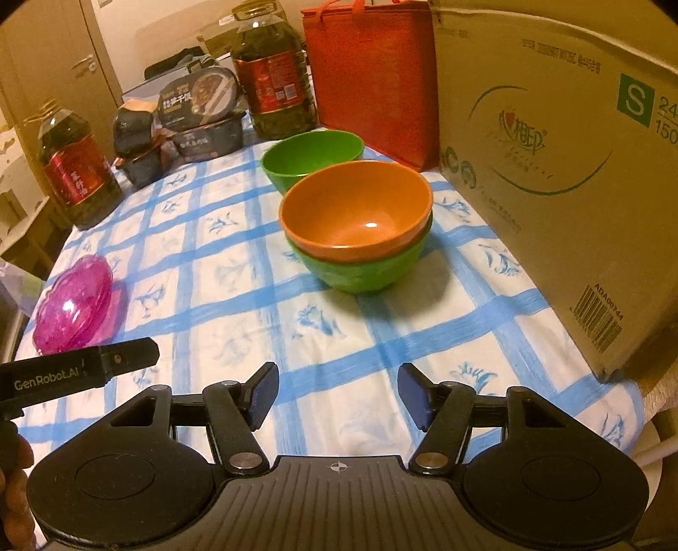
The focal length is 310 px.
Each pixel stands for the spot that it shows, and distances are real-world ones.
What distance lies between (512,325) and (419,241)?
5.15 inches

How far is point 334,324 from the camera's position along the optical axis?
32.5cm

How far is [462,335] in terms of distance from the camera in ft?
0.96

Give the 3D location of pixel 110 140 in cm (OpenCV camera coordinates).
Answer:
(-146.9, -98.4, 147.6)

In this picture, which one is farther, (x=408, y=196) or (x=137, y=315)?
(x=137, y=315)

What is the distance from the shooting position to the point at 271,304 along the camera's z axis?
1.159 ft

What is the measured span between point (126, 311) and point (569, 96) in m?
0.56

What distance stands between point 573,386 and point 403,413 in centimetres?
16.8

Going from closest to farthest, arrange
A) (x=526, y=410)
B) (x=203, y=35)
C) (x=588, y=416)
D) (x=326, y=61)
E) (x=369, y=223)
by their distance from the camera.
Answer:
(x=526, y=410)
(x=588, y=416)
(x=369, y=223)
(x=326, y=61)
(x=203, y=35)

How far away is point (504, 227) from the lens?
352 mm

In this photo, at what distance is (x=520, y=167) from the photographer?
0.892 ft

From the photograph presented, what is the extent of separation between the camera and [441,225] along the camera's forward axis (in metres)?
0.39

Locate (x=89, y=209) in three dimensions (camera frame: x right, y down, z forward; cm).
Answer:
(-58.7, -19.9, 55.8)

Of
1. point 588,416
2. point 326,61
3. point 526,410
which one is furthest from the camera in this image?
point 326,61

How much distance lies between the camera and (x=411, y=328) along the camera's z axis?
30.8 cm

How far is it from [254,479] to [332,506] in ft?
0.05

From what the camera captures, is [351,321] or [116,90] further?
[116,90]

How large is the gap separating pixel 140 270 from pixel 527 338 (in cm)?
53.5

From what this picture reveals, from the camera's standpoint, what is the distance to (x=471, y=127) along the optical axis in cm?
33.5

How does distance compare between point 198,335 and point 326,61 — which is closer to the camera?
point 198,335

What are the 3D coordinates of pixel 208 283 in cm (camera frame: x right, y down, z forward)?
(-17.0, -1.3, 39.2)

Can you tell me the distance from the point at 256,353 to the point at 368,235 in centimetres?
18.4

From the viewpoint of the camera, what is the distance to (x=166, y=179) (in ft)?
2.08
